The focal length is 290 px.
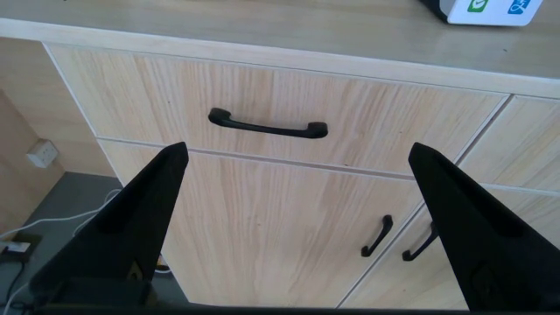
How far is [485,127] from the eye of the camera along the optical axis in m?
0.281

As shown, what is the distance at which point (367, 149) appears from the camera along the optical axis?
1.040 feet

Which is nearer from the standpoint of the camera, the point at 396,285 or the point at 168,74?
the point at 168,74

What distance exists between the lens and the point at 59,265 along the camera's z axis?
6.7 centimetres

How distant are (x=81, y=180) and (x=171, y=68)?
1.281 metres

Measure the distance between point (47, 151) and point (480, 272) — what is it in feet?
4.733

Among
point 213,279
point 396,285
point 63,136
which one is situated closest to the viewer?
point 396,285

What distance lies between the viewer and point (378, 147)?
313 millimetres

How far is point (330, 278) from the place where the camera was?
62.2cm

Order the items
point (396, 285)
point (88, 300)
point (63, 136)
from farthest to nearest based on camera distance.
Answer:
1. point (63, 136)
2. point (396, 285)
3. point (88, 300)

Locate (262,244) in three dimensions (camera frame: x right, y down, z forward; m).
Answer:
(-0.039, 0.145, 0.526)

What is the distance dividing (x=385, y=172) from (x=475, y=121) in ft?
0.343

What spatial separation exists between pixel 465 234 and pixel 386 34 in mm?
232

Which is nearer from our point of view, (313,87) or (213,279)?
(313,87)

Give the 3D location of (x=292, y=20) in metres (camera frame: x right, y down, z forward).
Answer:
(0.008, -0.137, 0.276)

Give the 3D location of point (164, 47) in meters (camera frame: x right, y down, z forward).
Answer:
(-0.102, -0.100, 0.248)

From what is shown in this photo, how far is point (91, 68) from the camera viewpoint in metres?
0.275

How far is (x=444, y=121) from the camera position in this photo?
0.917 ft

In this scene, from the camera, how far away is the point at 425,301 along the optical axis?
0.653 meters

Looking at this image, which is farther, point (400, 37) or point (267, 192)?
point (267, 192)

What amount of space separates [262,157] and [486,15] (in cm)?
27.5

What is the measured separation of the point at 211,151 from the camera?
13.68 inches

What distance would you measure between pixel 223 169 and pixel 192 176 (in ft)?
0.170
